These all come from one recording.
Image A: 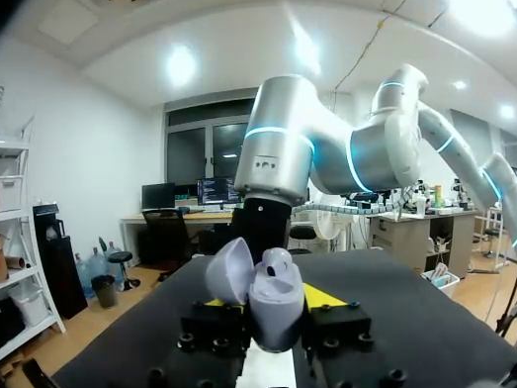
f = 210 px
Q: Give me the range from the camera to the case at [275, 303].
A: 0.09 m
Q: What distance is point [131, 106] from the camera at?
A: 2.56 m
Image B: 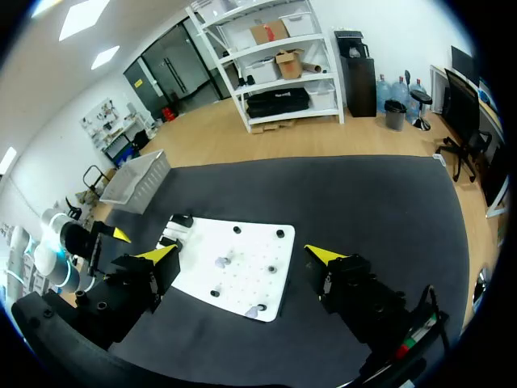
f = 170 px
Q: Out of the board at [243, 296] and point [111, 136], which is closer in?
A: the board at [243, 296]
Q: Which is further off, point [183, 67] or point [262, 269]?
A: point [183, 67]
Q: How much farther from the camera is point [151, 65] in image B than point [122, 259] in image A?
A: 1.15 m
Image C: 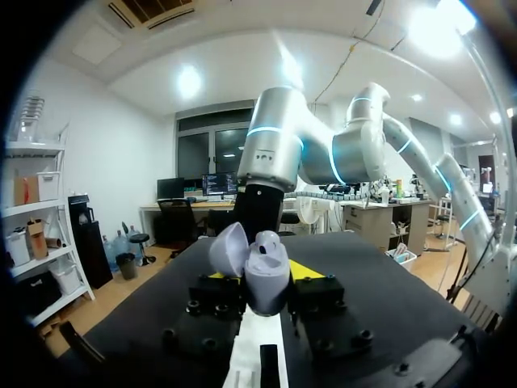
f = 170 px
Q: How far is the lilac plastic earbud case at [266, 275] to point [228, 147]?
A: 3.20 m
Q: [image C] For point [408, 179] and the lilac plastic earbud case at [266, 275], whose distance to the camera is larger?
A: point [408, 179]
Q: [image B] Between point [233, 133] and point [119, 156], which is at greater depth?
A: point [119, 156]
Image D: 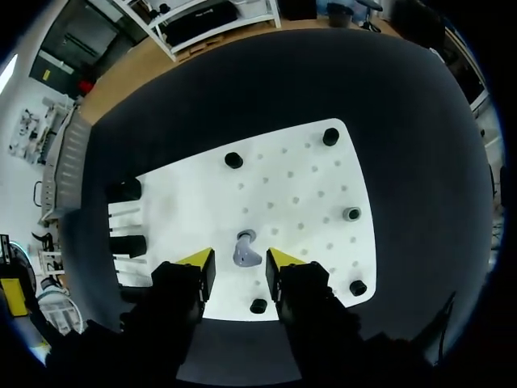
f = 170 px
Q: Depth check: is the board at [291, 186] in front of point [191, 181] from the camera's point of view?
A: yes
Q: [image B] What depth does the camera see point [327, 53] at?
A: 1.27 m
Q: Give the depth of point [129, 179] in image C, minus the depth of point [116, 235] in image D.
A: 1.84 m
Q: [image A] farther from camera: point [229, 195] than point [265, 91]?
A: yes
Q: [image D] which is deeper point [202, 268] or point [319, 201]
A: point [319, 201]
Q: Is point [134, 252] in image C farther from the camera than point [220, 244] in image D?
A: yes
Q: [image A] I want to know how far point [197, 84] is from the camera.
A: 2.59 m
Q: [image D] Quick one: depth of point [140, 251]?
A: 0.15 m
